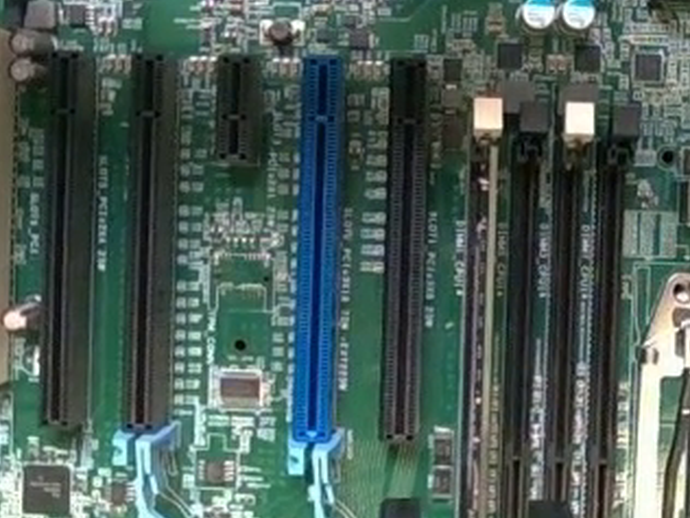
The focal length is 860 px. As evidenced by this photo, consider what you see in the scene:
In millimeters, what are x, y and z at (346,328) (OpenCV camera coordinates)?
(1, 17, 214)

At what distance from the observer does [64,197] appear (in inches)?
8.31

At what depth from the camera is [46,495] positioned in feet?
0.728

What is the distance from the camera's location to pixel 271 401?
0.709 ft

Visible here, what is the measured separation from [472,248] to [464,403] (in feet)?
0.124

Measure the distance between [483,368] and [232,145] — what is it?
0.081m

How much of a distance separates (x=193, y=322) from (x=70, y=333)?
0.029 meters

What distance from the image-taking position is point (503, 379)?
20.9 cm

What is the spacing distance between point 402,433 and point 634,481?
0.190 ft

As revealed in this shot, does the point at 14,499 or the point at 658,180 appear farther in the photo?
the point at 14,499

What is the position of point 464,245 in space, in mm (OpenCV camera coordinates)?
(29, -3, 208)

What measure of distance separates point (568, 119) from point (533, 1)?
31mm

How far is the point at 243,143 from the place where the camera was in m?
0.204

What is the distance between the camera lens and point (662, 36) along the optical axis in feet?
0.658

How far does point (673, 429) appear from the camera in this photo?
0.206 meters

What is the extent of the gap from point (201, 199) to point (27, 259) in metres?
0.046

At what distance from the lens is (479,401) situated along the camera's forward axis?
0.209 metres

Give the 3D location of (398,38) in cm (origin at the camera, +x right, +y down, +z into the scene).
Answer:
(1.3, -5.4, 20.7)

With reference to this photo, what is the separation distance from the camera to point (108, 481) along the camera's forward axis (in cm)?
22.1
